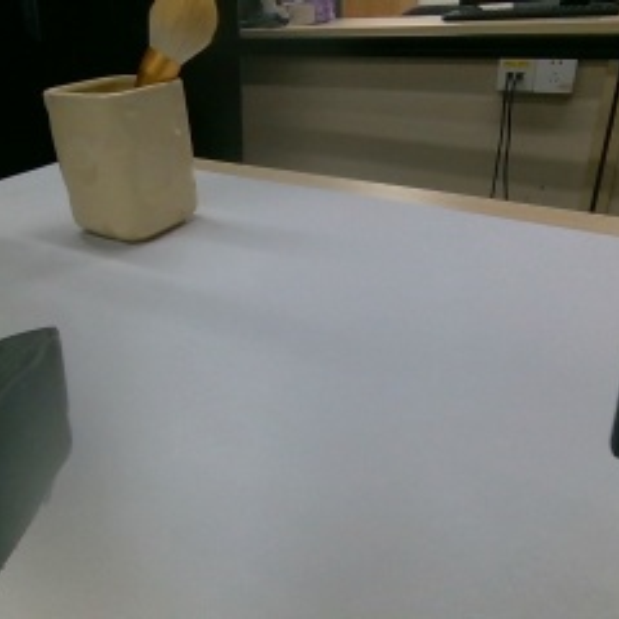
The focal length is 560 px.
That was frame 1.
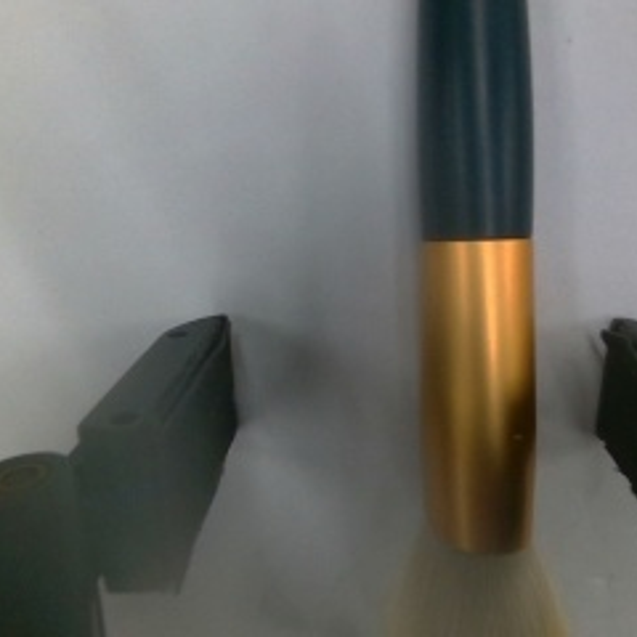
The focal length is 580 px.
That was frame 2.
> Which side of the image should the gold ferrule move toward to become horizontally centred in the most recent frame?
left
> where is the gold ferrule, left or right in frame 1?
left
